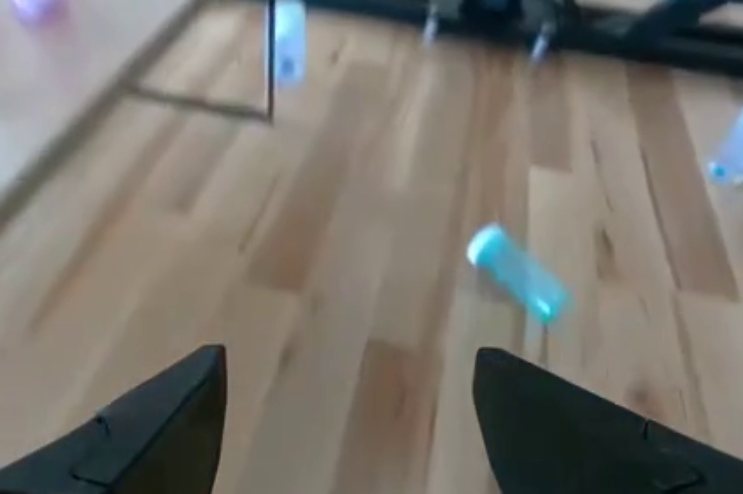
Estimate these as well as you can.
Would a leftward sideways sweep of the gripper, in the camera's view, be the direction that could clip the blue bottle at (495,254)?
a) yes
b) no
b

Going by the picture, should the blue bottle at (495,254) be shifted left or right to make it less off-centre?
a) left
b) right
a

